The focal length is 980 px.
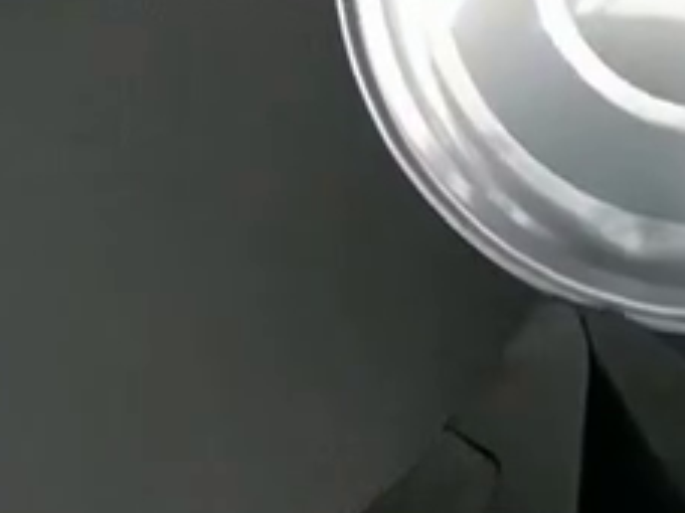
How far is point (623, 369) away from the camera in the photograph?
0.085m

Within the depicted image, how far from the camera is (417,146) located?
0.137m

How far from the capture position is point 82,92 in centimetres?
14.7

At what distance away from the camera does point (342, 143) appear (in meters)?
0.141

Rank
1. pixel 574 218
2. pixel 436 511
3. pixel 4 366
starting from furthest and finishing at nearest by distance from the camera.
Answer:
pixel 4 366 > pixel 574 218 > pixel 436 511

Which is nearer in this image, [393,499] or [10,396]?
[393,499]

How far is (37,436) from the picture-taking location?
15.4 cm

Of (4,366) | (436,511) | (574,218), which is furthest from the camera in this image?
(4,366)

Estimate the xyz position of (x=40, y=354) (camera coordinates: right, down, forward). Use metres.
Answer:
(-0.044, 0.014, 0.153)

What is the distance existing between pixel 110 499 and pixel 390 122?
70 millimetres

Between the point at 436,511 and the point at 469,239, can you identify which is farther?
the point at 469,239

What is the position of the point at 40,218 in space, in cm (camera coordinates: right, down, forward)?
(-4.3, -0.6, 15.1)

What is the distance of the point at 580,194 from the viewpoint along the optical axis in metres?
0.132

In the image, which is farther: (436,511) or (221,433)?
(221,433)

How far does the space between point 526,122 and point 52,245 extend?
72 millimetres

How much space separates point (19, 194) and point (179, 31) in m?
0.034

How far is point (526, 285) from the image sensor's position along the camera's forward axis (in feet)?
0.449

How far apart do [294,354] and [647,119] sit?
0.199 ft

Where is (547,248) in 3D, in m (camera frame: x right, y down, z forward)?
(0.029, -0.001, 0.134)

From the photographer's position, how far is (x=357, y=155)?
14.0 cm

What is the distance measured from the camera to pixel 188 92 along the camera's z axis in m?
0.144

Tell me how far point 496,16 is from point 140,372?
0.240 ft
